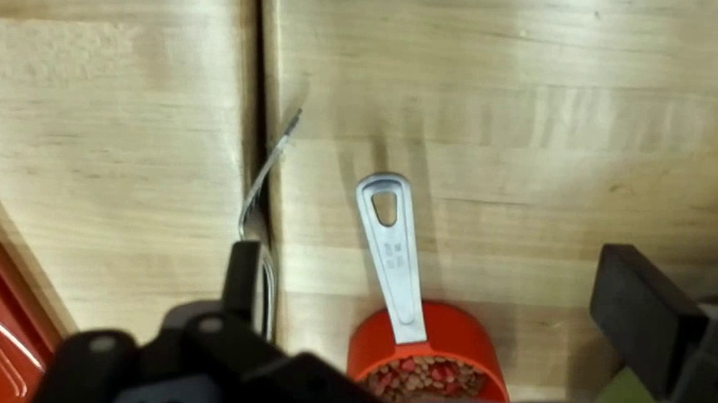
> Which sits in front relative to the camera, pixel 395,53 or the fork @ 255,221?
pixel 395,53
> I'd like the distance from the camera to the orange cup @ 452,330.
The camera is 26.8 centimeters from the orange cup @ 452,330.
> Of pixel 681,280 and pixel 320,49, is the latter farther from the camera? Yes or no?
no
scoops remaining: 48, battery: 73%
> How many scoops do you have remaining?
I have 48 scoops remaining.
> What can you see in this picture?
I see a wooden surface with a fork near a dark gap and an orange measuring cup with a grey handle holding small brown and red pieces, with my black gripper fingers at the edges.
